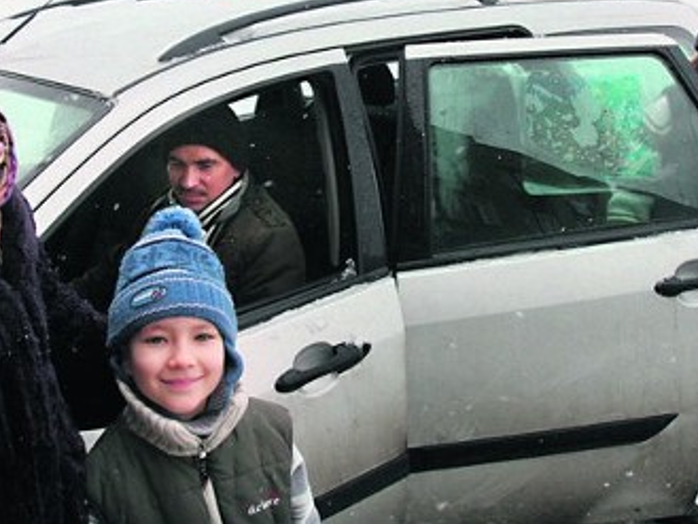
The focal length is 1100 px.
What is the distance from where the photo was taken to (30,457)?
1702 millimetres

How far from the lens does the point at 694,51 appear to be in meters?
4.10

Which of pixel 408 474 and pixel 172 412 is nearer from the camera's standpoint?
pixel 172 412

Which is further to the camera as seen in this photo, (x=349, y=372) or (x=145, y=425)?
(x=349, y=372)

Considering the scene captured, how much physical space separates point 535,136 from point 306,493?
1.35 meters

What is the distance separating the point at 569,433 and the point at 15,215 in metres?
1.77

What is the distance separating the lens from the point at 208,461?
2.07 meters

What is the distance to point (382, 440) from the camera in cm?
276

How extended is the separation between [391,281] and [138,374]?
89 centimetres

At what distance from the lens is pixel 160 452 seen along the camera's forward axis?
2056mm

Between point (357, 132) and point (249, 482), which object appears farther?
point (357, 132)

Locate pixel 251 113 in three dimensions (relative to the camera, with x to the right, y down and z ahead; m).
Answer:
(-0.30, -0.46, 3.38)

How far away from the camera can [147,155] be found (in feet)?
9.32

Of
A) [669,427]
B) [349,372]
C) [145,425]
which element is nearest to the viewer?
[145,425]

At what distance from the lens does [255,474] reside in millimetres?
2102

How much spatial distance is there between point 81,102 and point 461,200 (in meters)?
1.02

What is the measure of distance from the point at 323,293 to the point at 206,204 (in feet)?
1.34

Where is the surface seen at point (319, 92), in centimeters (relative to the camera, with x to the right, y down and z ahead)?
(-8, -44, 284)

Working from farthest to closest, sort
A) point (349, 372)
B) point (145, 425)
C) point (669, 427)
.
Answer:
point (669, 427)
point (349, 372)
point (145, 425)

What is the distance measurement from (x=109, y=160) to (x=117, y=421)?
2.00 feet

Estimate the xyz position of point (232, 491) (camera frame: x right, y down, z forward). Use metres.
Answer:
(-0.22, 0.43, 2.08)

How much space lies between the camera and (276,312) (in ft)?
8.54

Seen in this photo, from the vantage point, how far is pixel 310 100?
9.84ft
